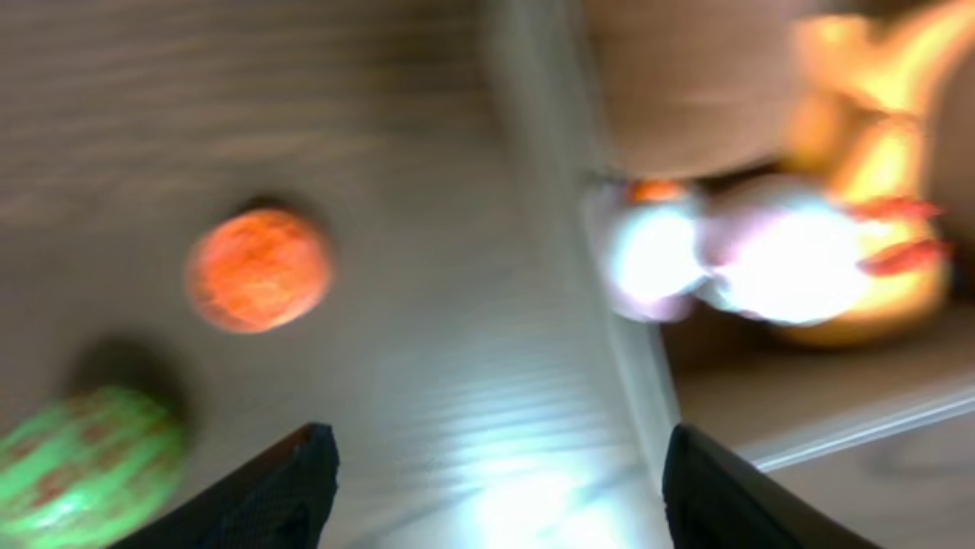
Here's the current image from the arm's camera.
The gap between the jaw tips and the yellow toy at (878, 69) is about 21.1 centimeters.
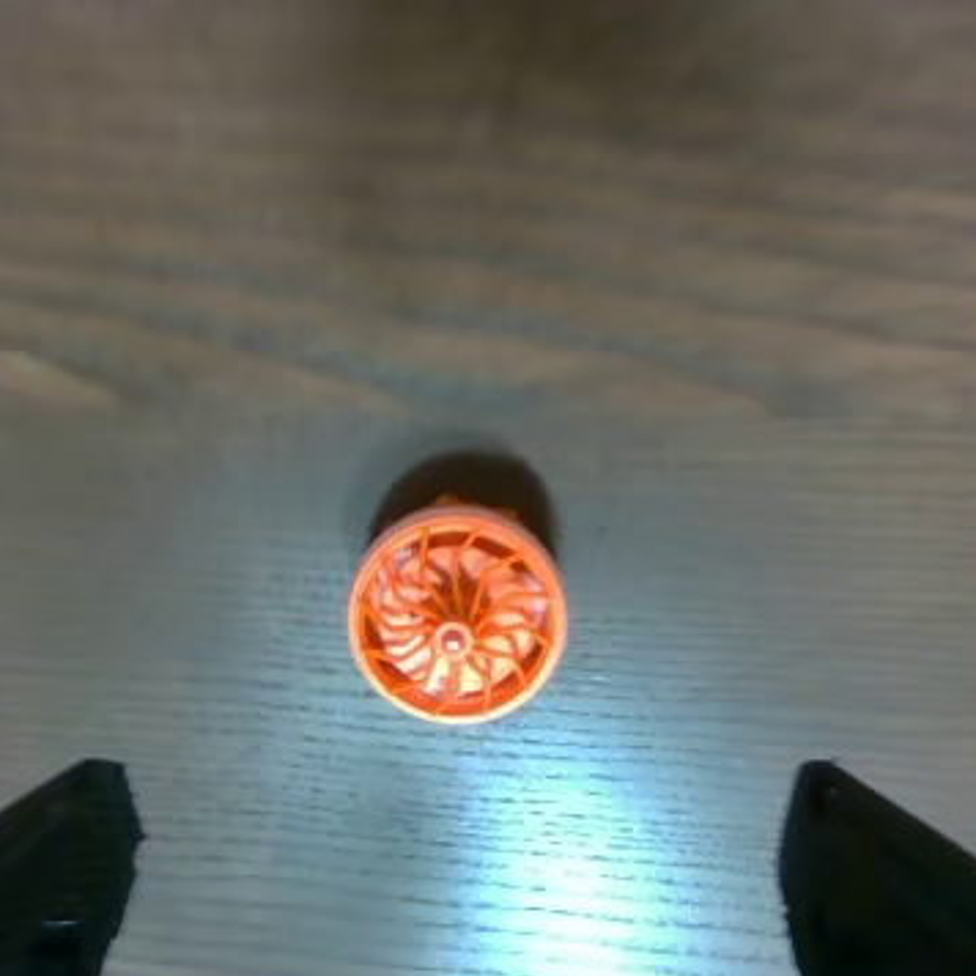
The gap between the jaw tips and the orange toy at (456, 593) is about 10.8 centimeters.
